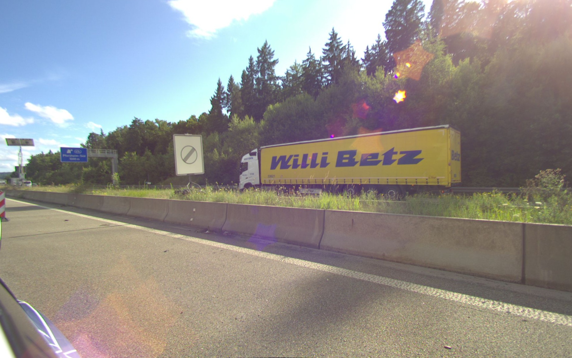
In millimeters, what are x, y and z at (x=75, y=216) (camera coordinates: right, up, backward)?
(-9768, -1752, -14090)

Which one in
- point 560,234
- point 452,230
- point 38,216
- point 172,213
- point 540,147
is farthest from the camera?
point 540,147

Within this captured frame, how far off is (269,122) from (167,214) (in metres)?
27.3

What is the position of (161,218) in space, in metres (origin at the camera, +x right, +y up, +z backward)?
(-4.58, -1.50, -11.33)

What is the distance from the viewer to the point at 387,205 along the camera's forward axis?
284 inches

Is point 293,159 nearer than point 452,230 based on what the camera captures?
No

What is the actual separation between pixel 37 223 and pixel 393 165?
1692 cm

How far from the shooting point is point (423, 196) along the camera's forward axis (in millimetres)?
6928

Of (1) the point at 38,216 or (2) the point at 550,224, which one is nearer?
(2) the point at 550,224

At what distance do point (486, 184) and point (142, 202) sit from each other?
15.6 m

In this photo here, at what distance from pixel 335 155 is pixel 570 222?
15.1 m

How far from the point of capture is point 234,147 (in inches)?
1607

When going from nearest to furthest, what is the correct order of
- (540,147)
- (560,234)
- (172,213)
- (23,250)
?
(560,234) → (23,250) → (172,213) → (540,147)

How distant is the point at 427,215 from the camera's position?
5.29 metres

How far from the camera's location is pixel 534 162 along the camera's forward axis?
2007 centimetres

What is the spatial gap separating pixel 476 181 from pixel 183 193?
34.6 meters

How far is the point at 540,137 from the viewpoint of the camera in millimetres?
20079

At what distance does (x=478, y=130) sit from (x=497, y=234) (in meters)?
11.7

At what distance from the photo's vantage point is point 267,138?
3563 cm

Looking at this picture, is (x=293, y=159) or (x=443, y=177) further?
(x=293, y=159)

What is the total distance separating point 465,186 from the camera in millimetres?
16188

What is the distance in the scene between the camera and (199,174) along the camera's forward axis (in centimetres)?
1260

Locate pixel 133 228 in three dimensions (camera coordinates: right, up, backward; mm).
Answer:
(-4883, -1615, -9761)
